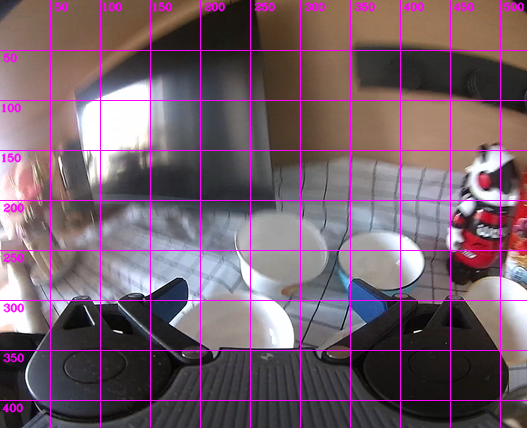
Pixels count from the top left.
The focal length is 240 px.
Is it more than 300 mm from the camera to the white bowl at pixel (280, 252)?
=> Yes.
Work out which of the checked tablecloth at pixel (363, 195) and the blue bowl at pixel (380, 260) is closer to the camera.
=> The blue bowl.
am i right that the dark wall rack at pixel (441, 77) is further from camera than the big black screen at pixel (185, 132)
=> No.
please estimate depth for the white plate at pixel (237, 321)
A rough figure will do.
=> ~346 mm.
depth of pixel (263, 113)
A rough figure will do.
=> ~372 mm.
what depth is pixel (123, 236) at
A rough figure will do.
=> ~576 mm.
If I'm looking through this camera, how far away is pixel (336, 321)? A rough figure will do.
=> ~347 mm.
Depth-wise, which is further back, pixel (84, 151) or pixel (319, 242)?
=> Pixel (84, 151).
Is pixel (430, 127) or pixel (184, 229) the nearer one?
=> Pixel (430, 127).
